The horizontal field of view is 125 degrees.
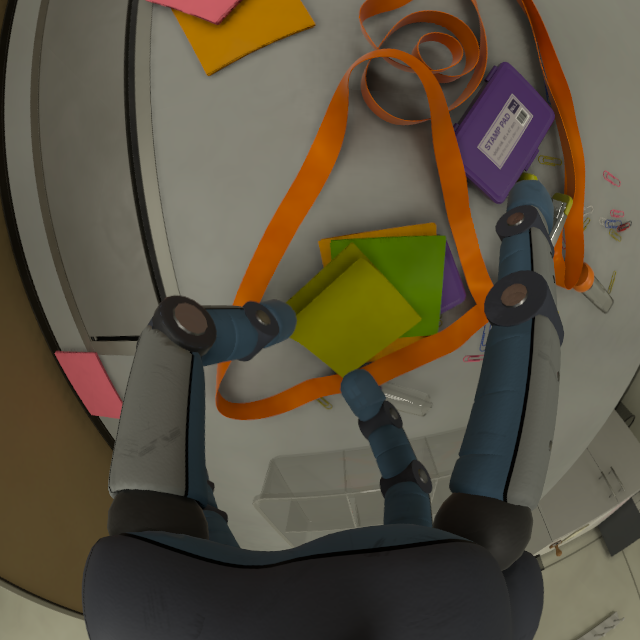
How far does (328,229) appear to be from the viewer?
0.630 ft

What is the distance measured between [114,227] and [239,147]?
0.117m

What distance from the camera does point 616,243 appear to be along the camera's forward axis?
0.183 m

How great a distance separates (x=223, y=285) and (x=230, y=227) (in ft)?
0.148

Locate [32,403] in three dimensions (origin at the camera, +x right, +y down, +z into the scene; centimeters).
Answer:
(-33.9, 9.8, 21.9)

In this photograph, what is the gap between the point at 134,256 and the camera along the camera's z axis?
7.70 inches

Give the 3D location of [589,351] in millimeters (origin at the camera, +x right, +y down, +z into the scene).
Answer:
(326, 38, 249)

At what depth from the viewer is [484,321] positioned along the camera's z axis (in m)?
0.211

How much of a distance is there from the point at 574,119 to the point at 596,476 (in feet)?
5.737

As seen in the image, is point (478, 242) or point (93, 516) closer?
point (478, 242)

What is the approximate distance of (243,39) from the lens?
121 millimetres

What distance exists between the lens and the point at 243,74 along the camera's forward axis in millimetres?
137

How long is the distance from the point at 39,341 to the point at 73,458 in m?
0.164

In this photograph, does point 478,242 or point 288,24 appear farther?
point 478,242

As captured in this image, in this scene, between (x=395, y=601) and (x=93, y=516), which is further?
(x=93, y=516)

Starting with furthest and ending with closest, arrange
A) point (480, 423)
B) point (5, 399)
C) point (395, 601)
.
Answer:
point (5, 399)
point (480, 423)
point (395, 601)

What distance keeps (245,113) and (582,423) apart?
1.935 ft

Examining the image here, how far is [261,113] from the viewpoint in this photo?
0.499 feet

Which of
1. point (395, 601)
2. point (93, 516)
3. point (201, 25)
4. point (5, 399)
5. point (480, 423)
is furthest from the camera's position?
point (93, 516)

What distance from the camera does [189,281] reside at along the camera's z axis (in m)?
0.210

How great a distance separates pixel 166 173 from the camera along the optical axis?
16.8cm

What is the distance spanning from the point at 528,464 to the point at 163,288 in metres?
0.244

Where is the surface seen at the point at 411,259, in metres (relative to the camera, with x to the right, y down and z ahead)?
(0.060, -0.040, 0.184)
